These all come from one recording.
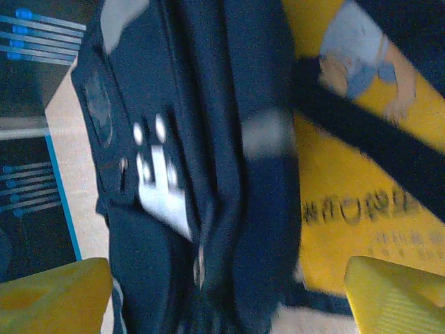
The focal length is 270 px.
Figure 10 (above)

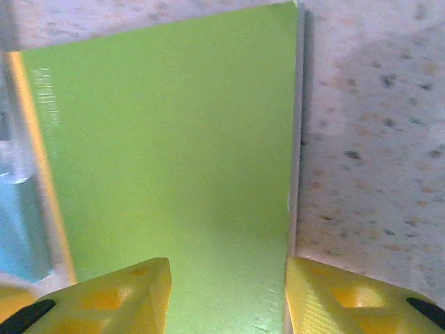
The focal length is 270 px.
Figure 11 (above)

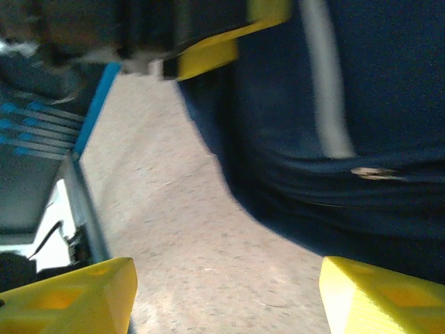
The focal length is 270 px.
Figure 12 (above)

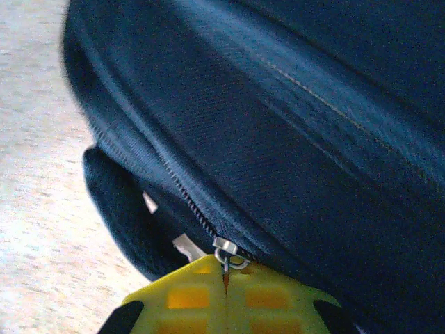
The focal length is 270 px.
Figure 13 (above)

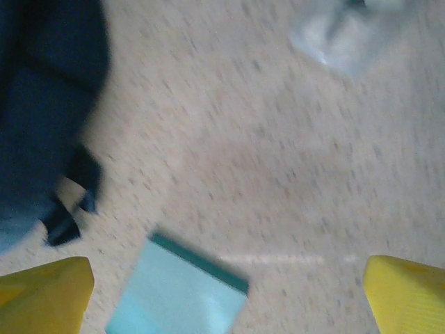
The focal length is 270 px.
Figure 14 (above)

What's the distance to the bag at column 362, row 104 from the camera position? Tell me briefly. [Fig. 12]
12.7 centimetres or so.
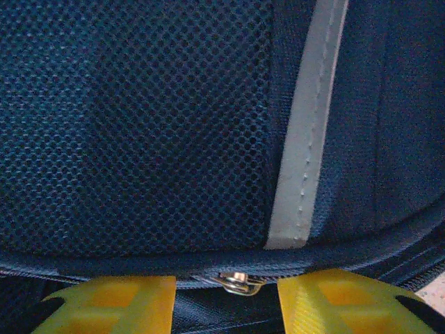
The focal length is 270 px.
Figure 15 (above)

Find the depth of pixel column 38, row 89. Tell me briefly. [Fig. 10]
About 56.0 centimetres from the camera.
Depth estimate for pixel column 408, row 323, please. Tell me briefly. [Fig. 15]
Somewhere near 5.4 centimetres.
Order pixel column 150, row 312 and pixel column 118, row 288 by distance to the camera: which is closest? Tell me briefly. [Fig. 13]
Should be pixel column 150, row 312.
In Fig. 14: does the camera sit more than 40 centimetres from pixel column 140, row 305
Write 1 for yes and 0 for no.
0
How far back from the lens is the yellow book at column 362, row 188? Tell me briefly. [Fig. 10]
16.5 centimetres, roughly.
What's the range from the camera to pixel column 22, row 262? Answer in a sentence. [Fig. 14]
I'd estimate 22.7 centimetres.
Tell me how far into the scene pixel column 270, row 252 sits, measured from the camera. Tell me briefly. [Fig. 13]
Close to 7.6 centimetres.
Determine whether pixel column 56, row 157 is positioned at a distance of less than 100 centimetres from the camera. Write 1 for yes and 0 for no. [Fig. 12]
1
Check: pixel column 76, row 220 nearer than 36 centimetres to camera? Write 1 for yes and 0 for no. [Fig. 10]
0
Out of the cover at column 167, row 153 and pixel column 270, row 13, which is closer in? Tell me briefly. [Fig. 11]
Pixel column 270, row 13, it seems.
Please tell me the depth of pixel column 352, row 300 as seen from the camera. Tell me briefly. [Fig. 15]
Depth: 6.7 centimetres.
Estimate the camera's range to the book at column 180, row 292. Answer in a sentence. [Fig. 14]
The camera is 18.5 centimetres from the book at column 180, row 292.
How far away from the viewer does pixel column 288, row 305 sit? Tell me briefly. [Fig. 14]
18.1 centimetres, roughly.
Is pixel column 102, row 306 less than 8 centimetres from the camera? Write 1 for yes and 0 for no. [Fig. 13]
0
